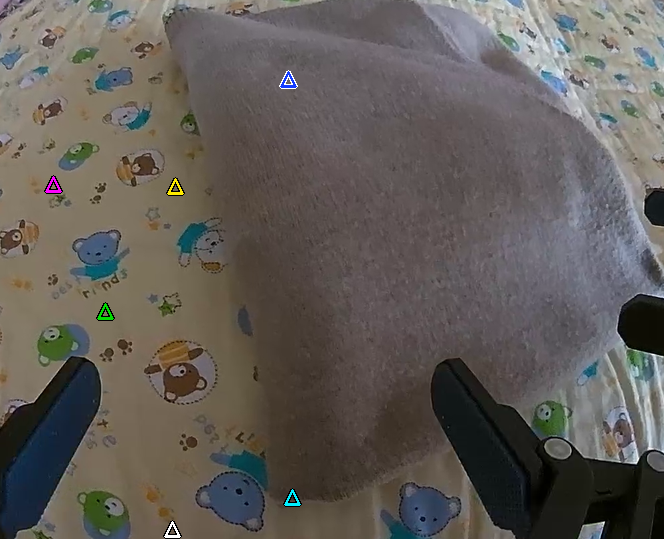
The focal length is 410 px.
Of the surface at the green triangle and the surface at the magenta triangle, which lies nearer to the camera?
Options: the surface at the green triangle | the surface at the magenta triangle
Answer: the surface at the green triangle
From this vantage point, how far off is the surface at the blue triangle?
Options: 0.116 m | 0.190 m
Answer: 0.190 m
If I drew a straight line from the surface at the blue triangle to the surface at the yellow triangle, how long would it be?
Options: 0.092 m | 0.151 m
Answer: 0.092 m
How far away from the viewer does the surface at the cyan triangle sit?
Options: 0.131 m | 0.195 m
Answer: 0.131 m
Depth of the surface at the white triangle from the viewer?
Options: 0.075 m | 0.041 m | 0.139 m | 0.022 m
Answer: 0.139 m
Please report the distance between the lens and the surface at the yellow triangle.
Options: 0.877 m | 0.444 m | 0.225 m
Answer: 0.225 m
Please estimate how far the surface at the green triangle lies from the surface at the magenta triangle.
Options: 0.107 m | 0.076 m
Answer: 0.107 m
